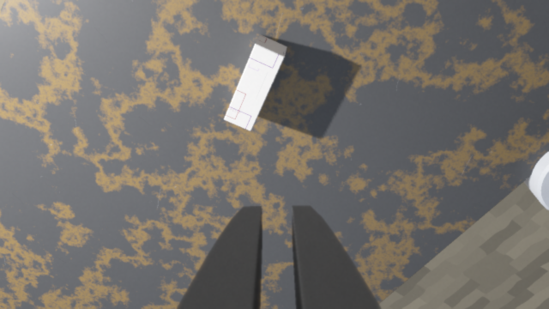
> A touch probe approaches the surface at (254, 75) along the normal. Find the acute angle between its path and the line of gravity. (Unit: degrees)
0
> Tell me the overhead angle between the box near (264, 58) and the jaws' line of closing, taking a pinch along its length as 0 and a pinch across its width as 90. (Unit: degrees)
66
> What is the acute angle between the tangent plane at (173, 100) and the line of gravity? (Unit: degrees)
90
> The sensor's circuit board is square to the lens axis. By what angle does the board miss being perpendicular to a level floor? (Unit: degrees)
63
